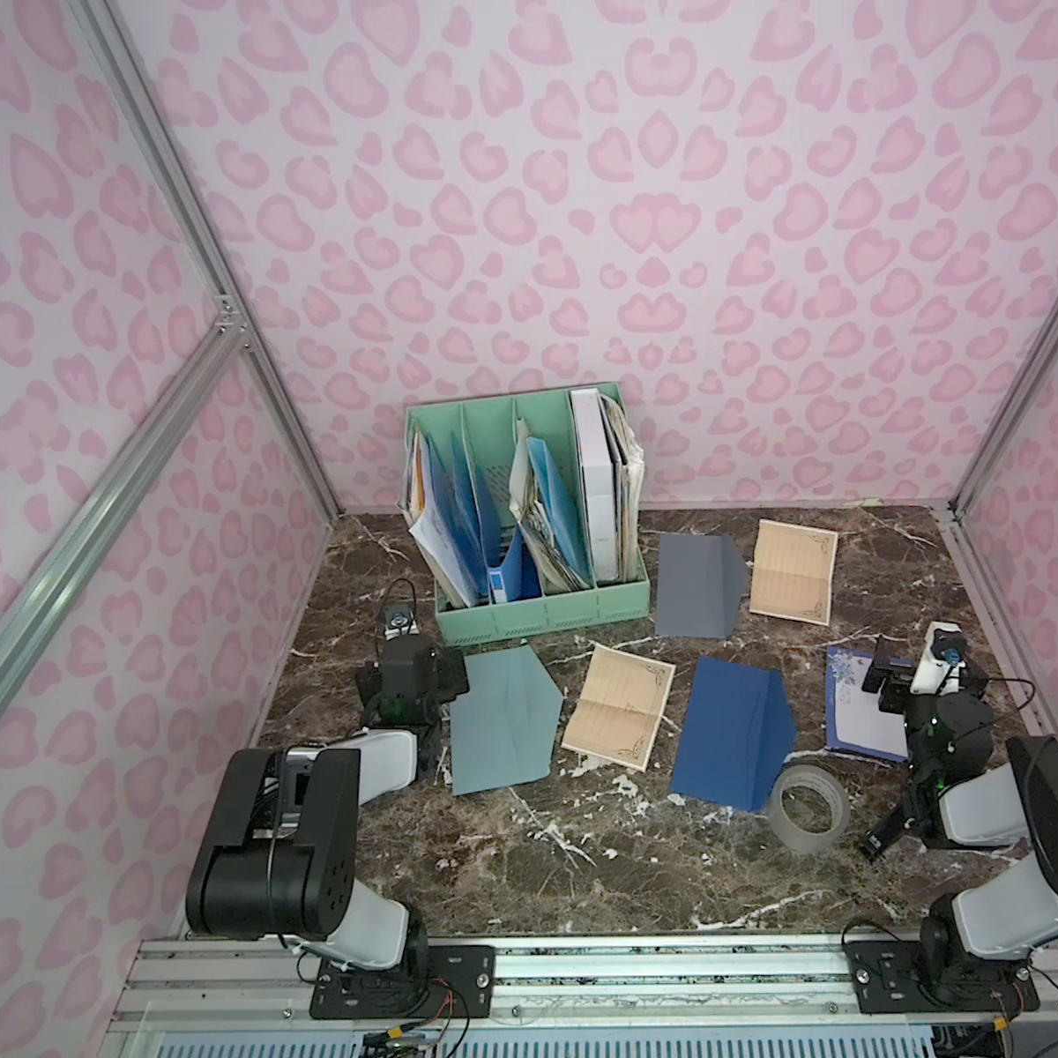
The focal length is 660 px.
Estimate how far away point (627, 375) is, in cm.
106.7
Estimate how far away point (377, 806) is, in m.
0.885
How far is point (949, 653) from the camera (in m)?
0.759
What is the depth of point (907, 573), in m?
1.141
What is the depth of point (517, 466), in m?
0.946
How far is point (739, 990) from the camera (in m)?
0.750
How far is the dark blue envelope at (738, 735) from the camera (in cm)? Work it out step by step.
Edge pixels: (683, 724), (792, 746)
True size ≈ 15.5 cm
Size in pixels = √((792 − 683)² + (746 − 724)²) = 111 px
Depth = focal length × true size ÷ size in pixels = 660 × 15.5 ÷ 111 = 92.2 cm
